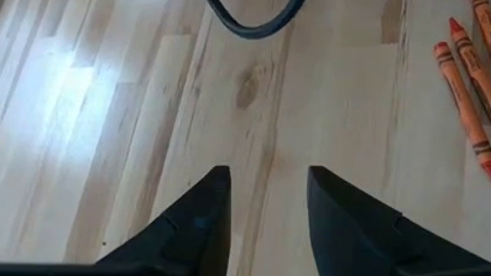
The camera is separated from the orange-red crayon near (474, 130) by 22.7 cm.
The side of the gripper that the orange-red crayon near (474, 130) is on is the right.
